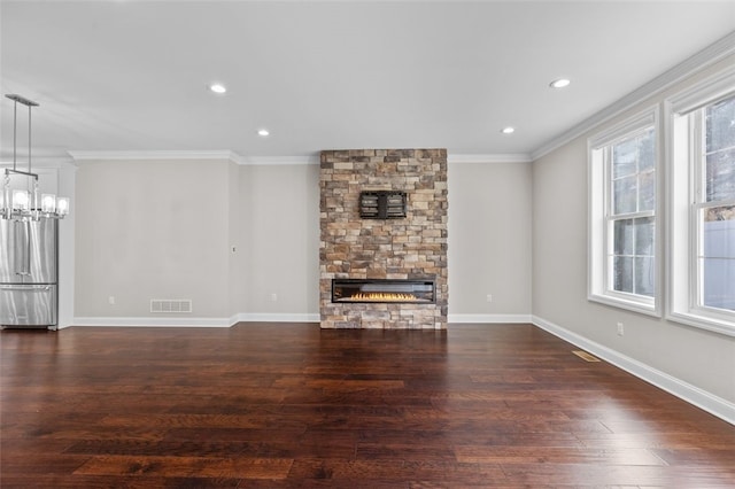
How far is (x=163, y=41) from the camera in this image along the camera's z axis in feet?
7.54

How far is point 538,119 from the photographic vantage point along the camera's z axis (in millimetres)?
3732

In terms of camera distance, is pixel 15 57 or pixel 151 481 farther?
pixel 15 57

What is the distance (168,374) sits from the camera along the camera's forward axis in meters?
3.12

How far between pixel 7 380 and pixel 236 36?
3656 millimetres

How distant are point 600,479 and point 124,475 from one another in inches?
99.0

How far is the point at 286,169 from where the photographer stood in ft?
17.6

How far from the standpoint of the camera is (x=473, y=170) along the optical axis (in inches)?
207

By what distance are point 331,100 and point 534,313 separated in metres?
4.32

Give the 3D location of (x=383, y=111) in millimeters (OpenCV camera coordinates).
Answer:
(165, -1412, 3496)

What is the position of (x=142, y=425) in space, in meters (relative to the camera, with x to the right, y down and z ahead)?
(-1.53, 1.23, 2.23)

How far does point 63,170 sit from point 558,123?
6.91 m

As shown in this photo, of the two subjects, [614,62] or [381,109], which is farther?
[381,109]

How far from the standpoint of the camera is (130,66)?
2.61m

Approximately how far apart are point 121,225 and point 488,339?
5.64 meters

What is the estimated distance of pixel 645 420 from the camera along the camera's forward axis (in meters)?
2.29

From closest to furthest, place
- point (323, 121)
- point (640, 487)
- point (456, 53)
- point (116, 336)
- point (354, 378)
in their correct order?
point (640, 487) < point (456, 53) < point (354, 378) < point (323, 121) < point (116, 336)

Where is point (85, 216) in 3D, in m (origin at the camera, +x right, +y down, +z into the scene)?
(-4.35, -0.43, 5.06)

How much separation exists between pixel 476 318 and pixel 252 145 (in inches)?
169

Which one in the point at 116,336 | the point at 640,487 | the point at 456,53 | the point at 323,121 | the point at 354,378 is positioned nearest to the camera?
the point at 640,487

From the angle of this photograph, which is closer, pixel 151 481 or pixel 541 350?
pixel 151 481

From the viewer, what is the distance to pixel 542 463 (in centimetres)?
185

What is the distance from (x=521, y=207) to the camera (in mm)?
5215
